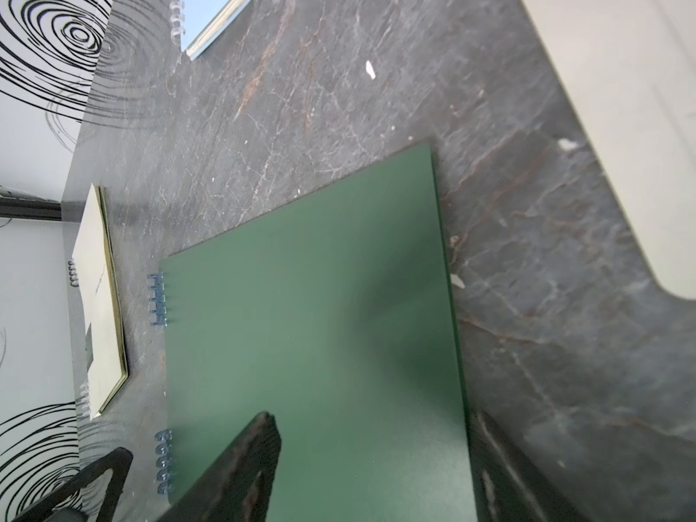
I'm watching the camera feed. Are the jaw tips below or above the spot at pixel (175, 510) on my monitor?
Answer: Above
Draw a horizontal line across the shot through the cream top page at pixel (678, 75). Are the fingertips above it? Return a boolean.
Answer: False
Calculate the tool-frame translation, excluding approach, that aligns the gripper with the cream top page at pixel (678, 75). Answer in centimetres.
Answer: 7.0 to the right, 9.3 up
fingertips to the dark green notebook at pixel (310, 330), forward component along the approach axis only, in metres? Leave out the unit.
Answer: 0.050
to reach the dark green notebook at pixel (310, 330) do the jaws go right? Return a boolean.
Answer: False
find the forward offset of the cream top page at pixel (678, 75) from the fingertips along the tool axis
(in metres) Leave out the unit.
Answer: 0.016
